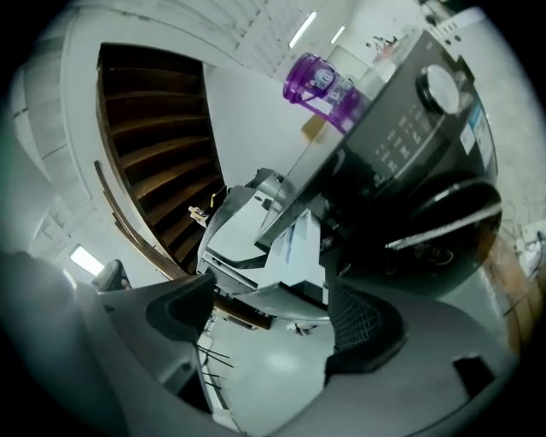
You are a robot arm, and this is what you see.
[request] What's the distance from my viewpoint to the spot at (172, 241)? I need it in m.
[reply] ~1.178 meters
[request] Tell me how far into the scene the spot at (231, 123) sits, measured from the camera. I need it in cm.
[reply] ~138.6 centimeters
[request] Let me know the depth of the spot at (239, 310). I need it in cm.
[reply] ~132.6 centimeters
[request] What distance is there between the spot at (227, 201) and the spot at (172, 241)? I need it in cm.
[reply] ~103.7 centimeters
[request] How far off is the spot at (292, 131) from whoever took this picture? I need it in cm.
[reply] ~132.1 centimeters
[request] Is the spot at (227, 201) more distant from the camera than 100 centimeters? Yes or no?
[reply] no
